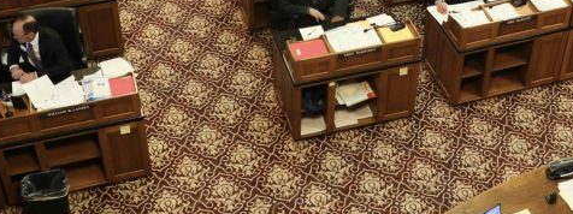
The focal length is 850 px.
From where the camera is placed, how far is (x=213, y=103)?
855 cm

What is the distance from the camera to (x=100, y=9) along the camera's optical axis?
881cm

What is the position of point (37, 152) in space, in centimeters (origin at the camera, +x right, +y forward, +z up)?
(-203, 719, -37)

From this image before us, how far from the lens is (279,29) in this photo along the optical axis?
8967mm

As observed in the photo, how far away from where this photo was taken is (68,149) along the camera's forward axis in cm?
745

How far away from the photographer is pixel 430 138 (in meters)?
8.08

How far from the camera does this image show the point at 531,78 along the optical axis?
8.60 metres

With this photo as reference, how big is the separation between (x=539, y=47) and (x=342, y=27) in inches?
81.3

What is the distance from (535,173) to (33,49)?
439 centimetres

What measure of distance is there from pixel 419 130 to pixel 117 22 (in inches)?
130

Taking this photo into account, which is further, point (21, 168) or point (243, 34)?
point (243, 34)

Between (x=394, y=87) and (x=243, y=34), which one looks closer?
(x=394, y=87)

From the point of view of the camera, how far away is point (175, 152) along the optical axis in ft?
26.2

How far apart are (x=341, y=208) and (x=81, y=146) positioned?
229cm

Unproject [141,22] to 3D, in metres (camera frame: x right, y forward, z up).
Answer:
(-1.61, 9.73, 0.94)

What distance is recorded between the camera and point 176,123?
833 cm

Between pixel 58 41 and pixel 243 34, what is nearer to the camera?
pixel 58 41

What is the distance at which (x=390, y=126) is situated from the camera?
324 inches

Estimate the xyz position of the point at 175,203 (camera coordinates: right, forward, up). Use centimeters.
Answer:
(-96, 746, -84)

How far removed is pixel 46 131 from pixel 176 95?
70.9 inches

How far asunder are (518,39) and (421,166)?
1.63 meters
